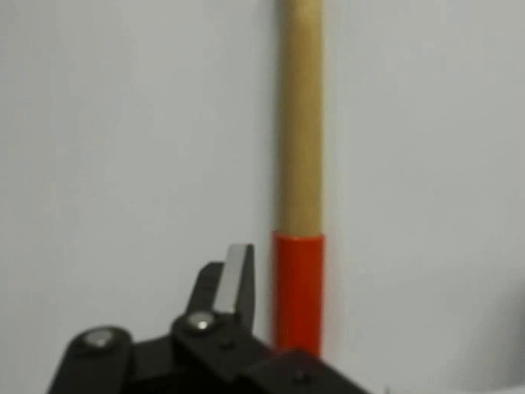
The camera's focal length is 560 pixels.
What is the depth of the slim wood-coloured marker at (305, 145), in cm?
18.3
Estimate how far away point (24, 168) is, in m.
0.206
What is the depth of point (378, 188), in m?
0.187
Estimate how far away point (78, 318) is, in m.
0.211
